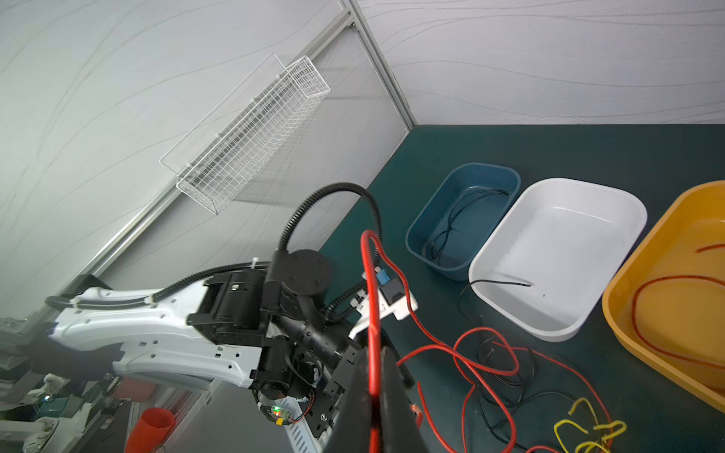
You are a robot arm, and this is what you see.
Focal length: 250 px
Any idea how far point (267, 436) is from point (86, 365)? Use cm.
Answer:
Approximately 35.0 centimeters.
what is distance of point (267, 436) to the camera
Use cm.
Answer:
Approximately 53.1 centimeters.
Let me know the depth of point (578, 310). Use cm.
Answer:
Approximately 37.2 centimeters.
Need depth of point (219, 322) from the camera. Use cm.
Answer:
Approximately 28.9 centimeters.
Which is closest to the camera between point (289, 188) and point (530, 124)?
Answer:
Point (530, 124).
Find the difference in distance from the camera, point (356, 249) versus point (86, 365). Use cm.
Answer:
Approximately 39.0 centimeters.
Find the distance between point (356, 249) and point (289, 188). Use cm.
Answer:
Approximately 26.4 centimeters.
What distance separates point (219, 322) from point (530, 124)? Use cm.
Answer:
Approximately 75.8 centimeters.
